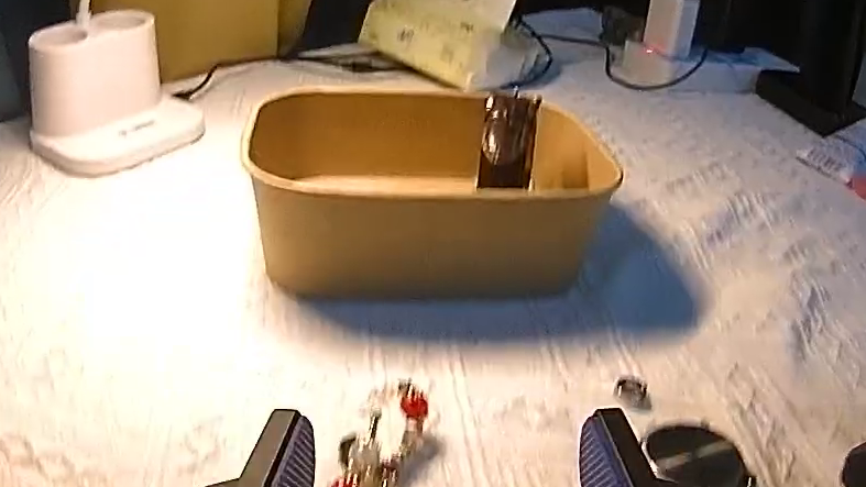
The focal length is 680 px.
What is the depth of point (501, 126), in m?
0.30
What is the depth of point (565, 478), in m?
0.21
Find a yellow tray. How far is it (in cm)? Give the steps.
Position in the image: (372, 205)
Edge pixels: (255, 191), (610, 197)
Size in the image = sqrt((610 - 255)^2 + (197 - 191)^2) = 355 px
Physical size ≈ 14.3 cm
Distance = focal length * physical size / size in the image = 680 * 14.3 / 355 = 27.4 cm
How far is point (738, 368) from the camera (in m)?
0.27
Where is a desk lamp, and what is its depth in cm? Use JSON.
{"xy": [102, 114], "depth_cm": 38.3}
